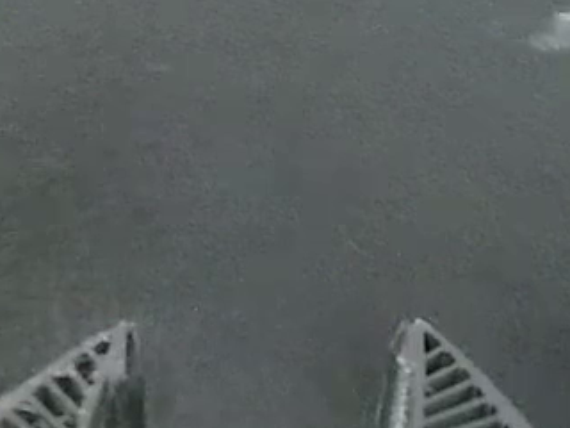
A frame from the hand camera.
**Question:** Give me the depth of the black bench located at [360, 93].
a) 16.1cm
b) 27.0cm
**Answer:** b)

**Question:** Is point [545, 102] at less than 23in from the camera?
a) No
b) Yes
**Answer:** b)

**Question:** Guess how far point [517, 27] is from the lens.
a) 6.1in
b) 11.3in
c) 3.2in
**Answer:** b)

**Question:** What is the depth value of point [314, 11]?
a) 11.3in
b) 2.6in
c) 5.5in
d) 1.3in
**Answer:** a)

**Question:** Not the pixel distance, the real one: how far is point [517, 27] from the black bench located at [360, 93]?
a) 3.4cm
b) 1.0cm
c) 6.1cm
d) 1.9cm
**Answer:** c)

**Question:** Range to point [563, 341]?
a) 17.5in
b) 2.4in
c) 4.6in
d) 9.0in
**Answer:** d)

